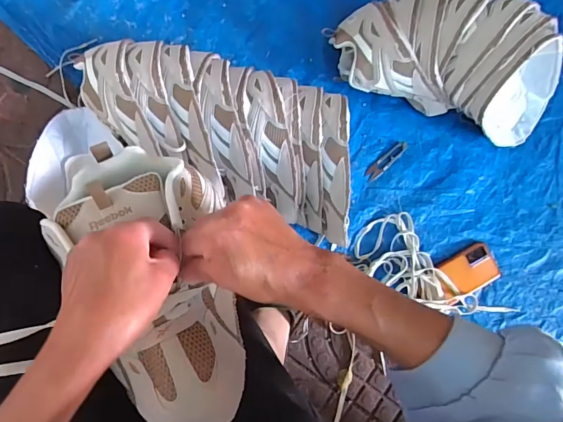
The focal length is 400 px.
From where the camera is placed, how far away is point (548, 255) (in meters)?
0.842

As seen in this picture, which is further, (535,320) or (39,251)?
(535,320)

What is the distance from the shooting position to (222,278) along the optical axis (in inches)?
10.48

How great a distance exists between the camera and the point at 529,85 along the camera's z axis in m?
0.812

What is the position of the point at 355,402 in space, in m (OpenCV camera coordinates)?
(0.130, 0.347, 0.727)

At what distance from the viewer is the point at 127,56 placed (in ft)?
1.847

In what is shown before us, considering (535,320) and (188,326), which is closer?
(188,326)

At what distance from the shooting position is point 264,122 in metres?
0.586

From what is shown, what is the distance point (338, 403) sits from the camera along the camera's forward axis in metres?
0.717

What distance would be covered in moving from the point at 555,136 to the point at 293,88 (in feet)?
1.910

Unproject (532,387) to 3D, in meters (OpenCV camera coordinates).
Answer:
(0.148, 0.106, 0.254)

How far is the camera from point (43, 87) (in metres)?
0.655

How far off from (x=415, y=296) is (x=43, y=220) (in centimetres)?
63.1

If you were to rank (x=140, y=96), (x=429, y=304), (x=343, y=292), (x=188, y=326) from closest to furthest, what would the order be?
(x=343, y=292) < (x=188, y=326) < (x=140, y=96) < (x=429, y=304)

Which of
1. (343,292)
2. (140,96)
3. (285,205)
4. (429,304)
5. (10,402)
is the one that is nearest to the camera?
(10,402)

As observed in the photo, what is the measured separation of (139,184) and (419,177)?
0.611m

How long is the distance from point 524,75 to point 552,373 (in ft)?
2.293

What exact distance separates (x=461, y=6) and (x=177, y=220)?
0.587 meters

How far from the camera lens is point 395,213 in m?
0.772

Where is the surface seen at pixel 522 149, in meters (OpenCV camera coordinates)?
(0.463, -0.117, 0.857)

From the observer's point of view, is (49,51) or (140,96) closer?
(140,96)

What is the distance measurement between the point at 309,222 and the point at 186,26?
41.8 centimetres

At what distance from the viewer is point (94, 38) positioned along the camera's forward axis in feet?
2.253
